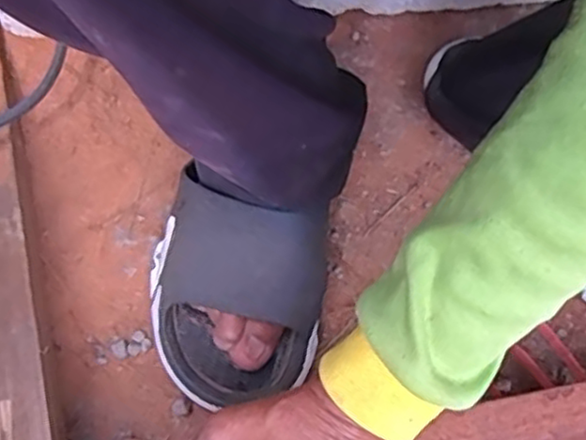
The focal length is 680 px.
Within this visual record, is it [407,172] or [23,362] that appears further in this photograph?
[407,172]

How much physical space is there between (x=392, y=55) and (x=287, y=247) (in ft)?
0.731

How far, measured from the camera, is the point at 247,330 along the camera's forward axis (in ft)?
1.362

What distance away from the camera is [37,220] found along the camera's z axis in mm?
465

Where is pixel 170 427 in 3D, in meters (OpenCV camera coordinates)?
(-0.076, 0.129, 0.415)

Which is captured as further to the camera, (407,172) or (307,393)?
(407,172)

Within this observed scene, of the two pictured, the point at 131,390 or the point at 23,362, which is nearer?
the point at 23,362

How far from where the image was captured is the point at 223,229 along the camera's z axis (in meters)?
0.410

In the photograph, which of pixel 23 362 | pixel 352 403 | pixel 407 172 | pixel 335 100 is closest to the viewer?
pixel 352 403

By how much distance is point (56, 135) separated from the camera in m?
0.487

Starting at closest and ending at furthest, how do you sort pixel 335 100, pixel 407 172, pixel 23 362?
pixel 23 362, pixel 335 100, pixel 407 172

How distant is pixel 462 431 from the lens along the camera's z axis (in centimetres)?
36.8

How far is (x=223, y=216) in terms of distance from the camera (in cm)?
41.2

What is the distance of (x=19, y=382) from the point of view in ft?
1.184

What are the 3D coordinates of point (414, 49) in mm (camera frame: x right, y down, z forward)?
(96, -135, 561)

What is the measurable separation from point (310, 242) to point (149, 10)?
8.61 inches

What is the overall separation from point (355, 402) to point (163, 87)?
0.532 ft

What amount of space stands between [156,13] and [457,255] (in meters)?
0.148

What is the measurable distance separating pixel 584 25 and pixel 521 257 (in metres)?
0.085

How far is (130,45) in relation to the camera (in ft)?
0.740

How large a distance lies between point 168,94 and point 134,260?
217 mm

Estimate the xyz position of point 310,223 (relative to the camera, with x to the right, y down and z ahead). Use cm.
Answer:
(1.0, 0.3, 41.0)

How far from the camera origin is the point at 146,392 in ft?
1.393
